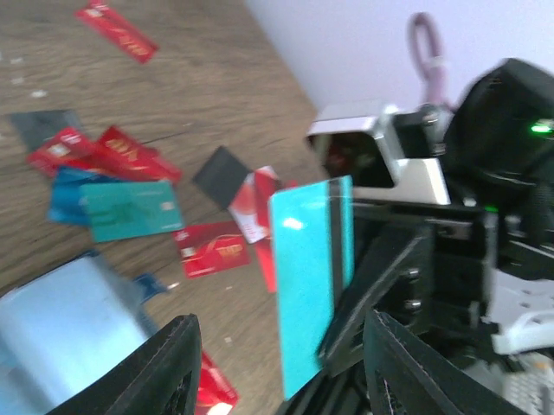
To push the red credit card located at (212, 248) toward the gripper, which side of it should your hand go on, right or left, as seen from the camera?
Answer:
Left.
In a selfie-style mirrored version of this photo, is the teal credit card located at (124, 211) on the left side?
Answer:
No.
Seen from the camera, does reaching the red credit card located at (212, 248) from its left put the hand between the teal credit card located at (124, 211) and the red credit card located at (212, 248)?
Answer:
Yes.
